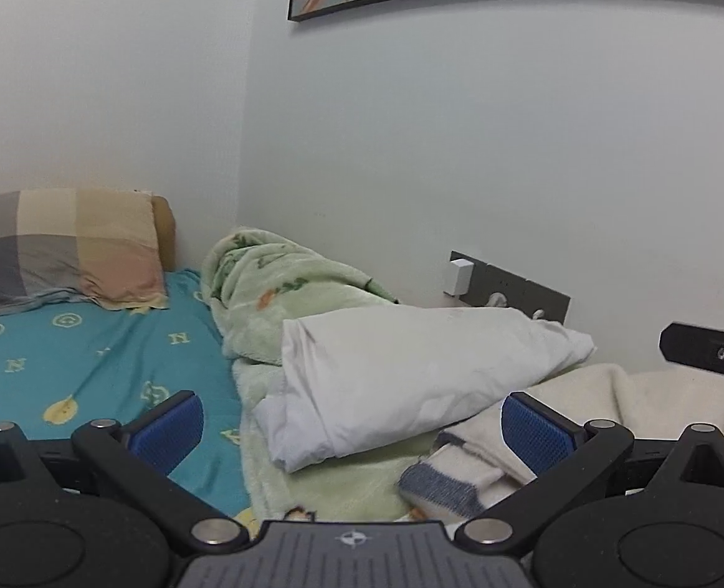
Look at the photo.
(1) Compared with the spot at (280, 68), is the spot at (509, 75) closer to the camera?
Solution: yes
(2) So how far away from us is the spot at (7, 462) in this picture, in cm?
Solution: 7.2 cm
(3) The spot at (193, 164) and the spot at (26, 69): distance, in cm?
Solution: 65.6 cm
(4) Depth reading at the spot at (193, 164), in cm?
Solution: 142.3 cm
